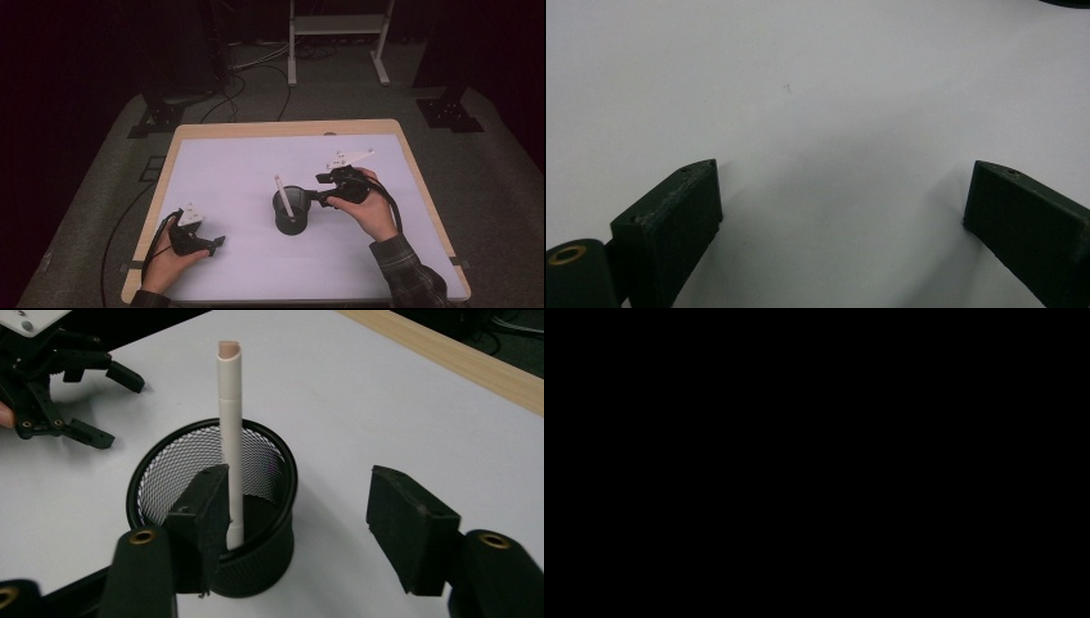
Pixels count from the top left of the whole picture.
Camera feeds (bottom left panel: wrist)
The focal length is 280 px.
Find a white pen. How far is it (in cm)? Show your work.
Location: (231, 439)
Edge pixels: (220, 445), (241, 445)
Span in pixels = 241 − 220 = 21 px
Physical span ≈ 1.2 cm
Depth = focal length × physical span ÷ span in pixels = 280 × 1.2 ÷ 21 = 16.0 cm
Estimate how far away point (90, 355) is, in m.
0.303
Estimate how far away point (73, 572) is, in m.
0.222
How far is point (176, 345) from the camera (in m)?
0.405
